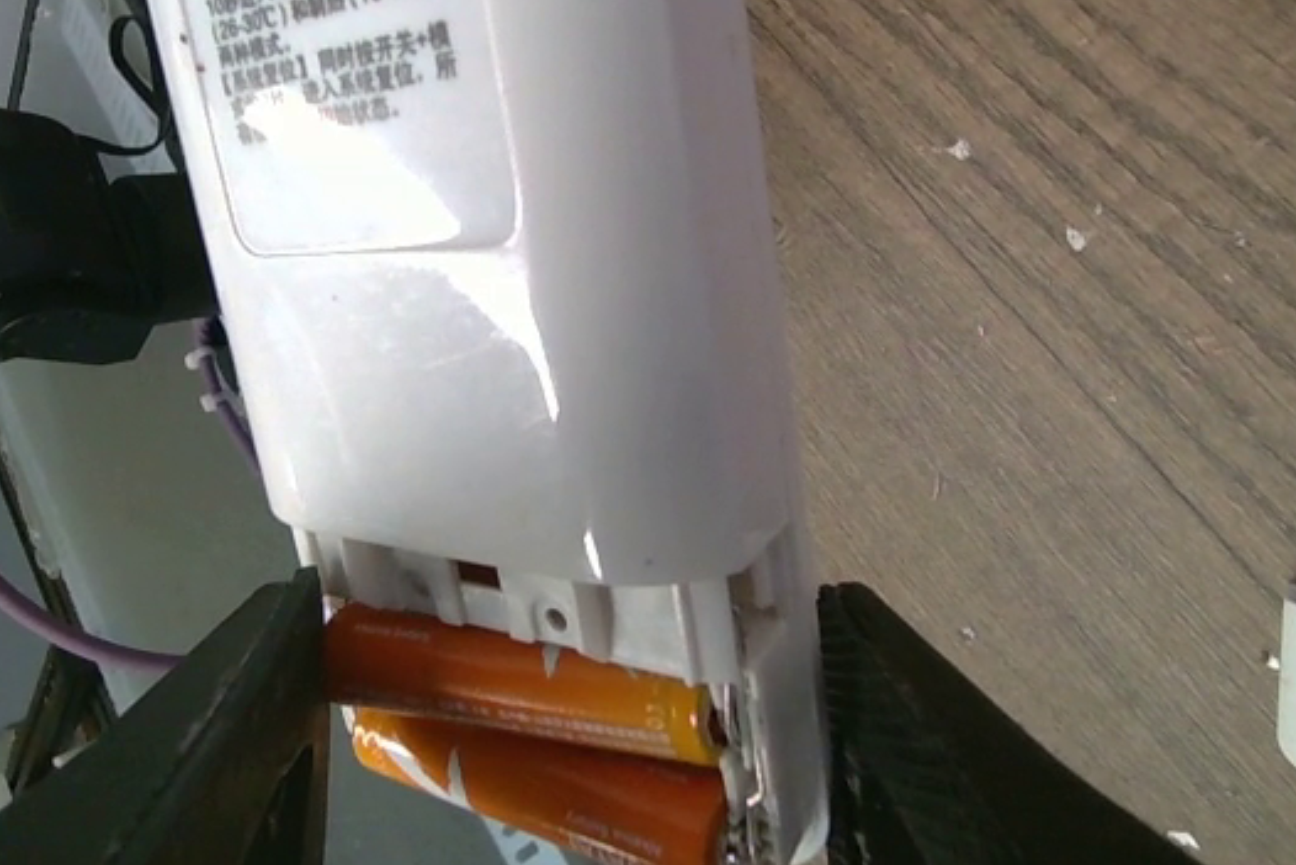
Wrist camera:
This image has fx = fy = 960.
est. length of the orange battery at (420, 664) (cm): 3.1
